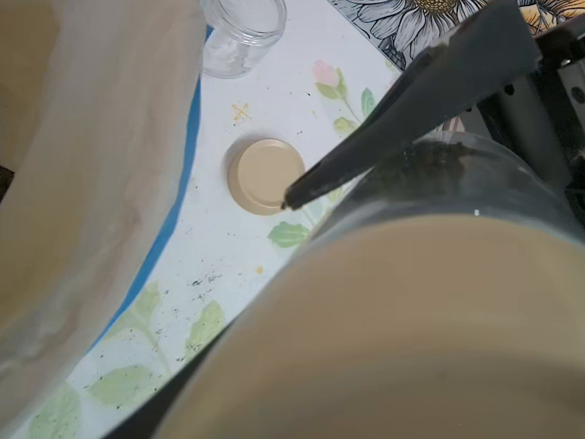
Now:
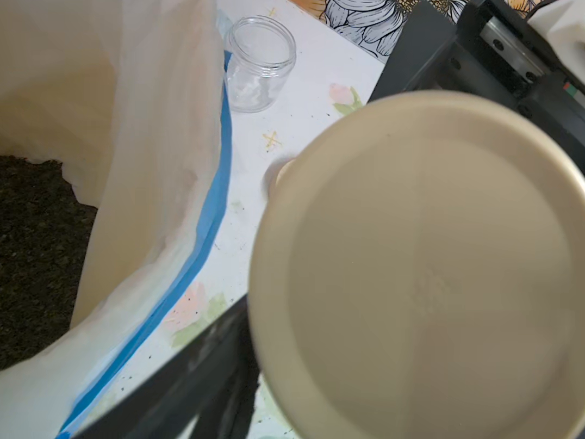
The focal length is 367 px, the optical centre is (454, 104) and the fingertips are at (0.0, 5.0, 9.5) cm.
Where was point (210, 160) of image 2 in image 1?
[166, 191]
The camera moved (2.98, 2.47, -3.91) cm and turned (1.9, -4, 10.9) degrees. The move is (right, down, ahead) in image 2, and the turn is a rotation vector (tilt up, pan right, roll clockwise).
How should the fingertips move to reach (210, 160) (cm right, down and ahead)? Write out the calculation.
Same point in image 1: (166, 191)
Lens distortion: small
Without the rotation = (166, 191) rotated by (-1.9, 4, -10.9) degrees = (224, 248)
Disparity in y = 248 − 160 = 88 px
Pixels from centre = 248 − 104 = 144 px
Depth = (focal length × move down − pixels from centre × move ahead) ÷ disparity = (367 × 2.47 − 144 × (-3.91)) ÷ 88 = (906.49 − (-563.04)) ÷ 88 = 1469.53 ÷ 88 = 16.7 cm
Right of the camera = (x − centre x) × depth ÷ focal length = (210 − 454) × 16.7 ÷ 367 = -11.1 cm
Down from the camera = (y − centre y) × depth ÷ focal length = (160 − 104) × 16.7 ÷ 367 = 2.5 cm
Offset = (right, down, depth) − fingertips = (-11.1, 2.5, 16.7) − (0.0, 5.0, 9.5) = (-11.1, -2.5, 7.2) cm
Between the fingers? no
